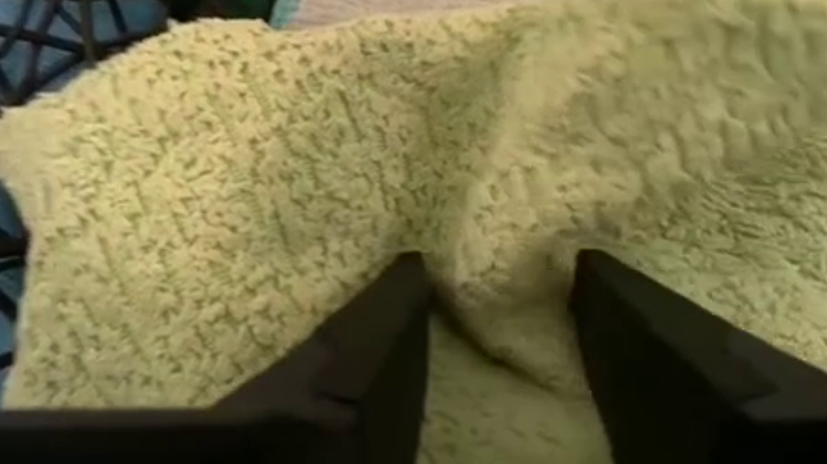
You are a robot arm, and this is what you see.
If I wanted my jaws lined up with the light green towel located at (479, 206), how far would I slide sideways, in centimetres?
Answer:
Left 0.4 cm.
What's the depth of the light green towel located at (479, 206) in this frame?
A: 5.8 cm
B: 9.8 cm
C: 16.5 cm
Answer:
B
